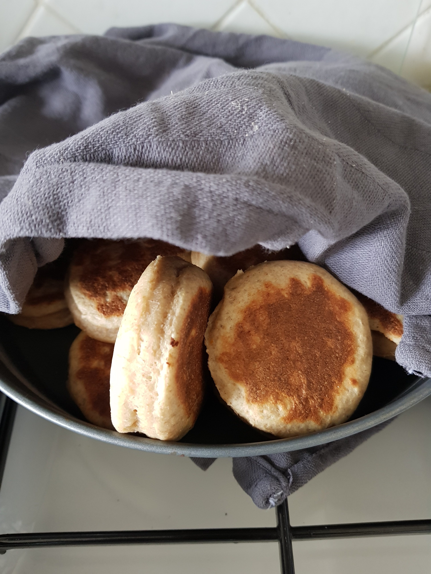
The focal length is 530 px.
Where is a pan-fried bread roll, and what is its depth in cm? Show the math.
Pixel: (162, 351)
Opposite edges: (148, 435), (176, 258)
Size in pixels = √((176 - 148)² + (435 - 258)²) = 179 px
True size ≈ 8.3 cm
Depth = focal length · true size / size in pixels = 530 · 8.3 / 179 = 24.6 cm
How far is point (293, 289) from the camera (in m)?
0.283
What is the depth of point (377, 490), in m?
0.323
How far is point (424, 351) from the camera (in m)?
0.264
